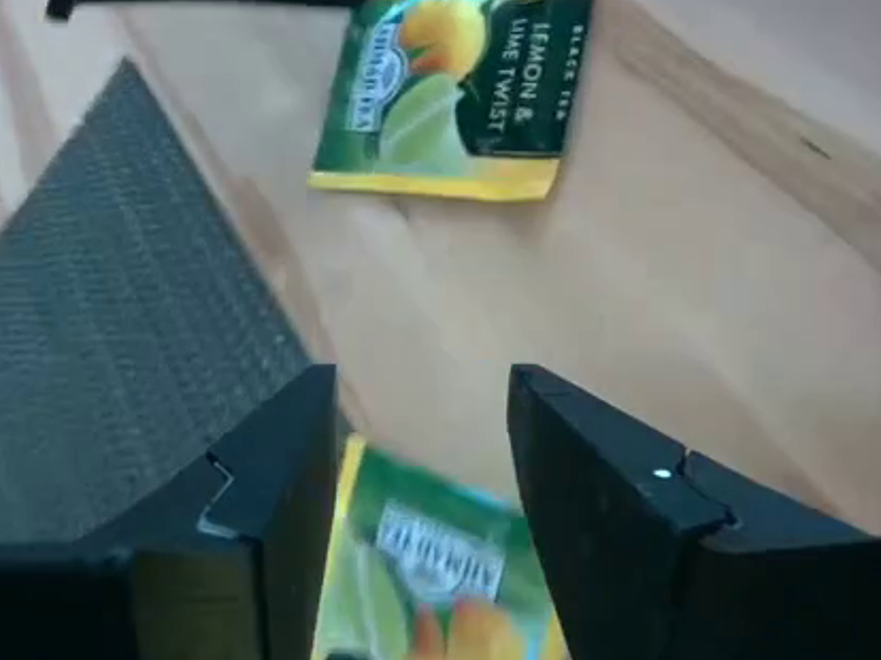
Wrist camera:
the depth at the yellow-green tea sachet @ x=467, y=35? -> 0.186 m
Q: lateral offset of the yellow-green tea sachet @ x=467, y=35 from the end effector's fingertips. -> Right by 0.015 m
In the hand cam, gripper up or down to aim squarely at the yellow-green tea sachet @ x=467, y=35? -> Up
